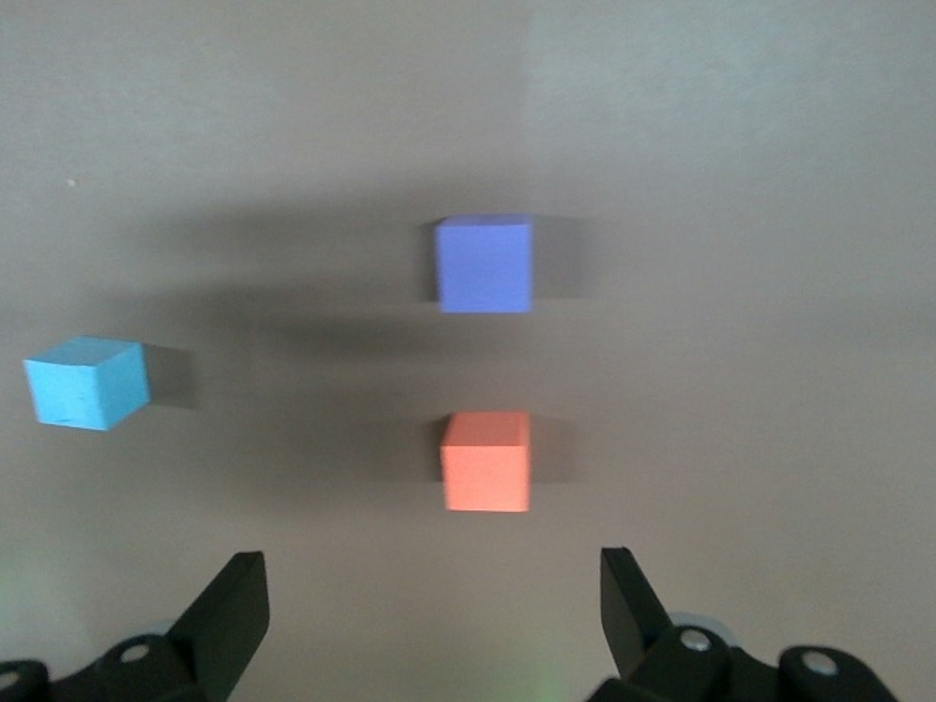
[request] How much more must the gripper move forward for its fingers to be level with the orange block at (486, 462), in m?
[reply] Roughly 0.270 meters ahead of the tips.
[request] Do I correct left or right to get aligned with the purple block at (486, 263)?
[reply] The answer is right.
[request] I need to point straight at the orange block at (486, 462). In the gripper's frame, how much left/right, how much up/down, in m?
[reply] In the gripper's frame, pointing the fingers straight at the orange block at (486, 462) calls for a shift of 0.025 meters right and 0.057 meters down.
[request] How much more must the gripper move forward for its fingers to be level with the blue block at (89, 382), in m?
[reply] Close to 0.300 meters.
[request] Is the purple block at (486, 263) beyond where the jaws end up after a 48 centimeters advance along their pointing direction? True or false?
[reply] False
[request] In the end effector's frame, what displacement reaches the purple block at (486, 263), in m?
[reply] You'd move 0.023 meters right, 0.094 meters up and 0.230 meters forward.
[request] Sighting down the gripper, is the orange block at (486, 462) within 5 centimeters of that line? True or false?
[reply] False
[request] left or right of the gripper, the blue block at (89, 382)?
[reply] Should be left.
